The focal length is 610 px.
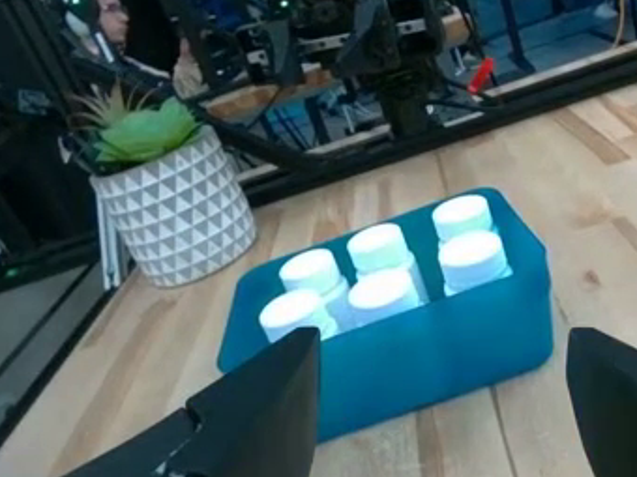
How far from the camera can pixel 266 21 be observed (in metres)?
0.535

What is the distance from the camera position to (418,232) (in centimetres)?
40.3

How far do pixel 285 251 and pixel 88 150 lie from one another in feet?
0.688

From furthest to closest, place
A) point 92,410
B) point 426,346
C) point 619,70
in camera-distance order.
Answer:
point 619,70 → point 92,410 → point 426,346

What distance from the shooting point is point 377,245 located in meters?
0.373

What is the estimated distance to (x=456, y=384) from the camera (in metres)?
0.316

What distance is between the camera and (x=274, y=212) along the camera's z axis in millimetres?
737

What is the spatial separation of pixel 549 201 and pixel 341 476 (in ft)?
0.996

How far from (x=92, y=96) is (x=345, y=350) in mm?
515

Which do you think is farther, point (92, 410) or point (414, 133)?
point (414, 133)

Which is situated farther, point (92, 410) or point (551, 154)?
point (551, 154)

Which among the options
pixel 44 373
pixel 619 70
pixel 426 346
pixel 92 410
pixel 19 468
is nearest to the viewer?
pixel 426 346

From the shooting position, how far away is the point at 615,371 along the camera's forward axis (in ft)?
0.269

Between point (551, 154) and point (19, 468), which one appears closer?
point (19, 468)

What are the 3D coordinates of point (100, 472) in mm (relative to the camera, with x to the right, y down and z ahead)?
(-21, 23, 63)

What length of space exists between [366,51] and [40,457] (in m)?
0.407

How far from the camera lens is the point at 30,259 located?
2.921ft

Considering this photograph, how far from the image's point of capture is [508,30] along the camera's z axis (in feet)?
16.288

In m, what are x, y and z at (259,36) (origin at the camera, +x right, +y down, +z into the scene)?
(-0.049, -0.175, 0.545)

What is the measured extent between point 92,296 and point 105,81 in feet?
0.771

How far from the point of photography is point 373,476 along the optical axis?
306mm

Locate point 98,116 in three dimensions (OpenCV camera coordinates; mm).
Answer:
(-218, -122, 652)

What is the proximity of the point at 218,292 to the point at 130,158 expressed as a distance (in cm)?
15.2
